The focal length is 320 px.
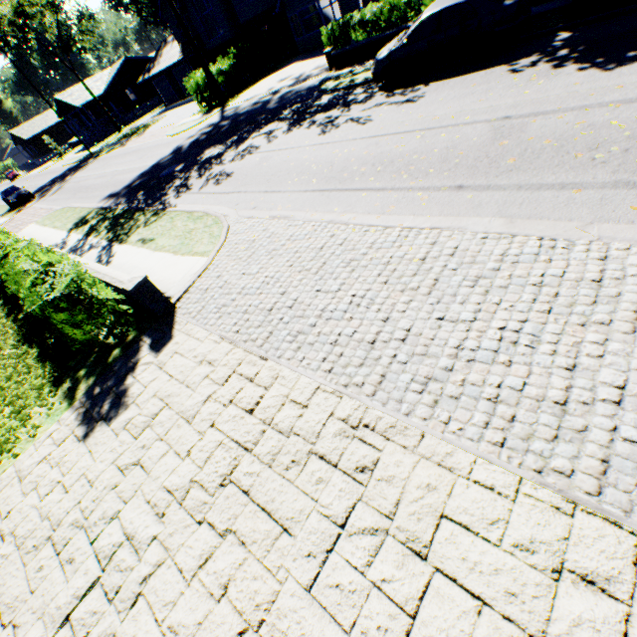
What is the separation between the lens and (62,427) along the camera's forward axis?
5.78 meters

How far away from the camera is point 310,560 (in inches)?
119

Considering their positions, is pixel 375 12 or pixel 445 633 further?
pixel 375 12

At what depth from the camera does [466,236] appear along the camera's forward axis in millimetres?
5008

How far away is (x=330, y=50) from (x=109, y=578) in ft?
69.5

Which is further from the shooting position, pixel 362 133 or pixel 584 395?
pixel 362 133

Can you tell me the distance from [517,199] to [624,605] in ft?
16.5

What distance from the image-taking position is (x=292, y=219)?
764 cm

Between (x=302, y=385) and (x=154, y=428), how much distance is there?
8.11 ft

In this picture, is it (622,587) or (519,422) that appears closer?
(622,587)

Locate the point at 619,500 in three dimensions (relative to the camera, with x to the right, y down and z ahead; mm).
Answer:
(2360, 1424, 2496)

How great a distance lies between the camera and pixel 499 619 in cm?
233

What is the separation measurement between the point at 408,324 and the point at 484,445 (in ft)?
5.63

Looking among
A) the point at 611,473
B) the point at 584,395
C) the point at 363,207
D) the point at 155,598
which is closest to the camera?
the point at 611,473

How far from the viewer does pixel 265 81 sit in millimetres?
24594

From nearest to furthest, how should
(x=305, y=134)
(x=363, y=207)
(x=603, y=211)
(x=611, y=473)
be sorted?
(x=611, y=473) < (x=603, y=211) < (x=363, y=207) < (x=305, y=134)

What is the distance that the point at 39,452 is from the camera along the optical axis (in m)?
5.56

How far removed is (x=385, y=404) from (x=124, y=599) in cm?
351

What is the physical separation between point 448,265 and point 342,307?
5.51 feet

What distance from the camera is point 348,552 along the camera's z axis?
9.64 feet

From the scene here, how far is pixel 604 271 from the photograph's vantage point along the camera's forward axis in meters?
3.75

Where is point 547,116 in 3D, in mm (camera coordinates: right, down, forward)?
(4634, -4071, 6434)

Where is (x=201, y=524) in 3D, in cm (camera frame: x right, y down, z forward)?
(-134, 235, 364)
